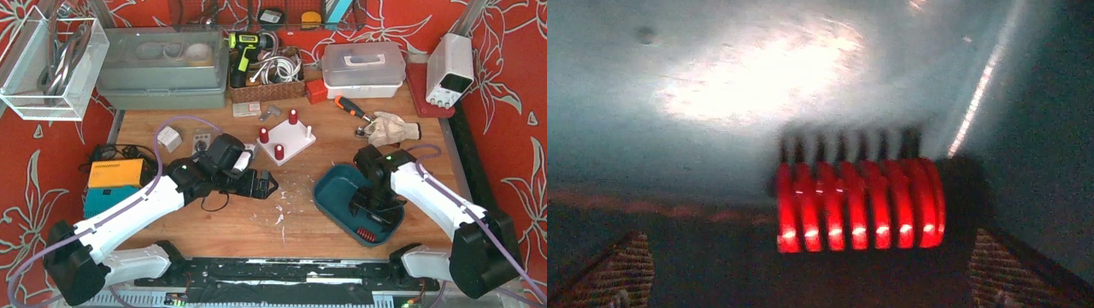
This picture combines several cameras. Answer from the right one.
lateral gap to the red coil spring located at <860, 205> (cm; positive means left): -1.4
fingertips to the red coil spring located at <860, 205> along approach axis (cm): 2.9
